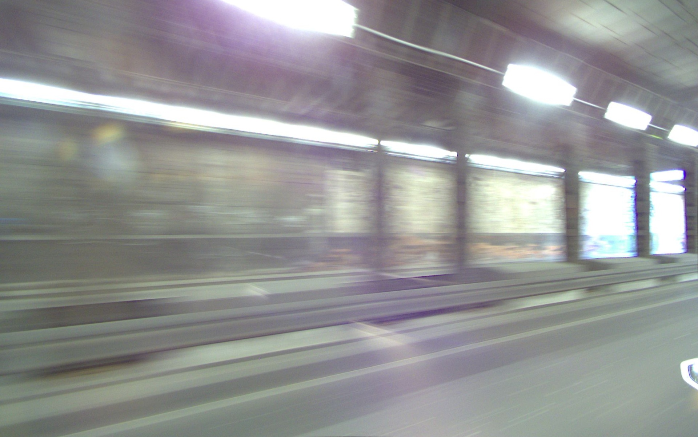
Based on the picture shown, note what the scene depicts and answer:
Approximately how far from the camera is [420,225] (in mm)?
13743

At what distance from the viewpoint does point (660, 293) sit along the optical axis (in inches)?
320

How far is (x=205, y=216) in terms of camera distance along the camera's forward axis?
9.71 m

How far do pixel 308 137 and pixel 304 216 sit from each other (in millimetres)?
2331

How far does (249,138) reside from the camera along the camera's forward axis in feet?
34.0

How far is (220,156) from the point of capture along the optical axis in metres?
9.91

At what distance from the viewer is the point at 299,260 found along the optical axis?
11.0m

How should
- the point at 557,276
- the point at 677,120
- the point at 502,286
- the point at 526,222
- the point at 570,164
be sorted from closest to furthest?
the point at 502,286
the point at 557,276
the point at 570,164
the point at 677,120
the point at 526,222

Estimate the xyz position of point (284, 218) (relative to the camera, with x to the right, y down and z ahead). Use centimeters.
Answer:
(-205, -7, 1090)

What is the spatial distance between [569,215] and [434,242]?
6375mm

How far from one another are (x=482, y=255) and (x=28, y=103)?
50.1 feet

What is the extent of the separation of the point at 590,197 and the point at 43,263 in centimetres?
2380

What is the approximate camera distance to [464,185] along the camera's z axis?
5996 millimetres

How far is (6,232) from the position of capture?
6766 millimetres

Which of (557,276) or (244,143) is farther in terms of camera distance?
(244,143)

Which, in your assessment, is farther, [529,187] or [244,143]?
[529,187]

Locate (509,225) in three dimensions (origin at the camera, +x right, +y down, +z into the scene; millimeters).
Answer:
(7285, 196, 16504)

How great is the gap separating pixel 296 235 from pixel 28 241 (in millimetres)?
6203

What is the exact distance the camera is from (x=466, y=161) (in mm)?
5969

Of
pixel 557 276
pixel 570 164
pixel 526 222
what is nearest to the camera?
pixel 557 276

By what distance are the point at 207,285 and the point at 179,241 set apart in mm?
1326

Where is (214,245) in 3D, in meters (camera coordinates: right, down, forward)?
(-3.73, 0.65, 9.75)

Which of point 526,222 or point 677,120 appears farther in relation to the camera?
point 526,222
